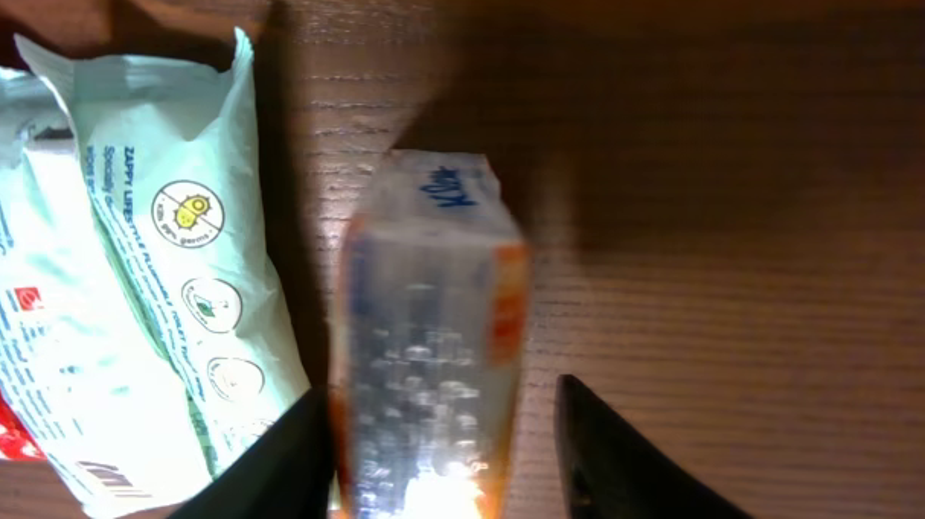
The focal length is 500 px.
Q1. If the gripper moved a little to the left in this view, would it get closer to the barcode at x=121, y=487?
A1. Yes.

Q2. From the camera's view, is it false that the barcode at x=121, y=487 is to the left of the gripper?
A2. No.

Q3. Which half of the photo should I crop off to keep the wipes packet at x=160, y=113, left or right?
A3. Right.

